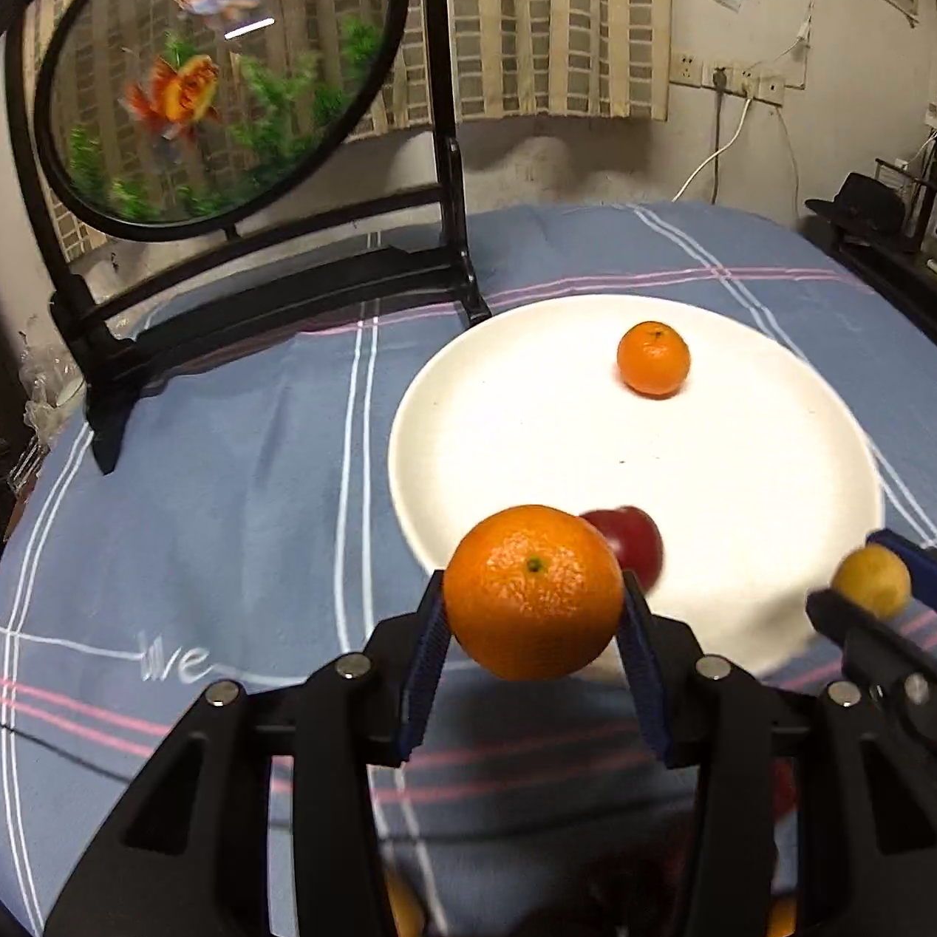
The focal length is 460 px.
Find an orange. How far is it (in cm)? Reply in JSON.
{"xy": [533, 581], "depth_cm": 9.4}
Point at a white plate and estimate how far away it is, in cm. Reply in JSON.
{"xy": [754, 471], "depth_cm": 23.0}
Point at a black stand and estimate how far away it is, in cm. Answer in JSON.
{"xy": [233, 330], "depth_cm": 30.2}
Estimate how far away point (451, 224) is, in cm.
30.3
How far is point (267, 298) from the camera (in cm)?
29.8
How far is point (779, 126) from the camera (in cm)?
78.6
